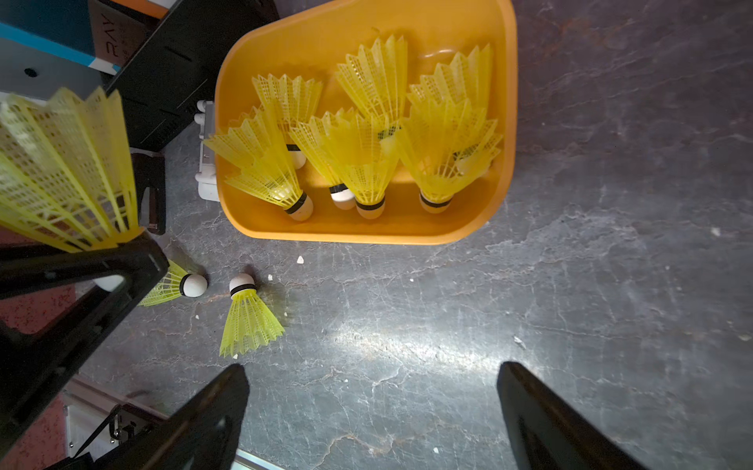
Prompt: After the wrist spins the camera 180 degrees about its viewing axis, where does the shuttlecock near [252, 325] appear, left or right?
Response: right

Prompt: If the image gets a direction arrow showing which way the shuttlecock near [252, 325] must move to reach the gripper, does it point left or right?
Response: right

